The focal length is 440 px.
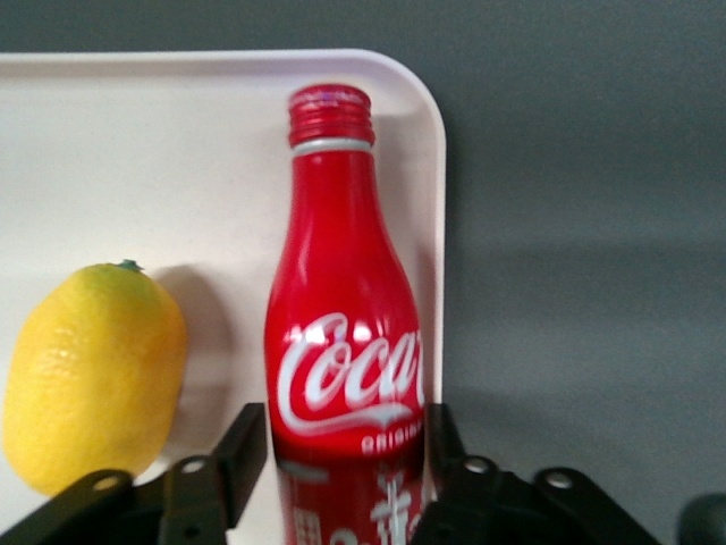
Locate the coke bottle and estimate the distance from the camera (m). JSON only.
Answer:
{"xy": [339, 328], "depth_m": 0.118}

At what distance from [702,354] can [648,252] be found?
0.154 feet

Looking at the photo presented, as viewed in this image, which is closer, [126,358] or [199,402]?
[126,358]

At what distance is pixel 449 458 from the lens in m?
0.111

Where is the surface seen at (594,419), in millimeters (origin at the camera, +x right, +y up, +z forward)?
(92, -60, 176)

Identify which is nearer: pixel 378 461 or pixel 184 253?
pixel 378 461

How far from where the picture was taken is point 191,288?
17.8 cm

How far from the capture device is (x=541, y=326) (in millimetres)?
174

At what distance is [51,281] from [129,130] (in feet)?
0.231

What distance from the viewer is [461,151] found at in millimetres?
170

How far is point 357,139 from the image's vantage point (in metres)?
0.128

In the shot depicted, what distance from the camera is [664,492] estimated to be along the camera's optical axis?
0.583 ft

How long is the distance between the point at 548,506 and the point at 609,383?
4.00 inches

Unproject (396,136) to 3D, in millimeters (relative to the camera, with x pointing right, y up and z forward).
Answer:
(11, 52, 168)

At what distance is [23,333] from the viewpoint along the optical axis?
0.136 meters

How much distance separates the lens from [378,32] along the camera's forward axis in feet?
0.550

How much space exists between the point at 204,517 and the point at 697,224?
0.634 feet
